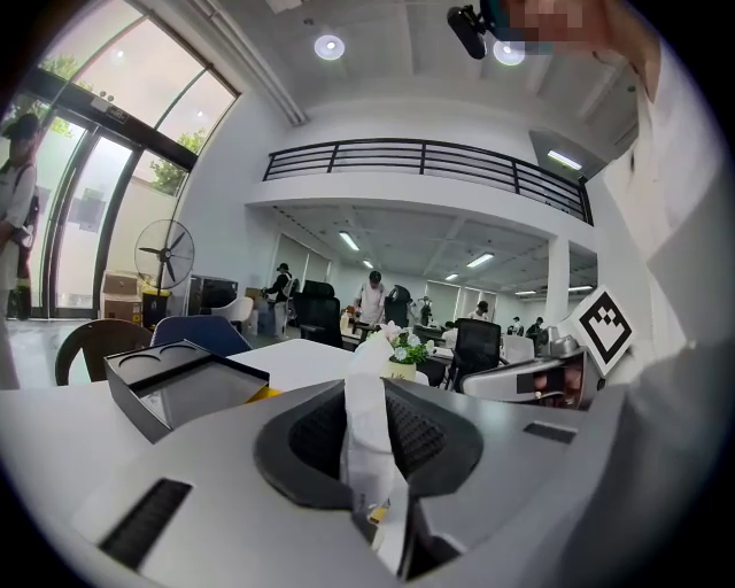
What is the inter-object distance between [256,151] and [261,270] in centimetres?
257.9

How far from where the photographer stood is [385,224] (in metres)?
3.467

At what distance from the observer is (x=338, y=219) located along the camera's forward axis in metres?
3.706

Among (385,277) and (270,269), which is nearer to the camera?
(270,269)

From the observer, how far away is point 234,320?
1155 millimetres

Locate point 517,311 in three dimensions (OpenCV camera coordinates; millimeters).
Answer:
(4729, 541, 4315)

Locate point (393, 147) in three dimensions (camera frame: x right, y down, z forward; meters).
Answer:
(0.483, -2.420, 2.333)

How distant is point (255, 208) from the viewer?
9.979 ft

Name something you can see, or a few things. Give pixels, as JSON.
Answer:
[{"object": "lid", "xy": [172, 384]}]

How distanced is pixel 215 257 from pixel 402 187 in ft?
10.654

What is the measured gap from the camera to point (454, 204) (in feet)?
6.369

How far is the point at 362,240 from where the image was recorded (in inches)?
180.28

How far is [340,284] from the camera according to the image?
5502mm

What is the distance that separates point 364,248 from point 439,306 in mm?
2832

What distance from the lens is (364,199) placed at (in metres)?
2.258

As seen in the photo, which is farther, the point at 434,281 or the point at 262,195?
the point at 434,281

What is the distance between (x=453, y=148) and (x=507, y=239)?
1932 millimetres
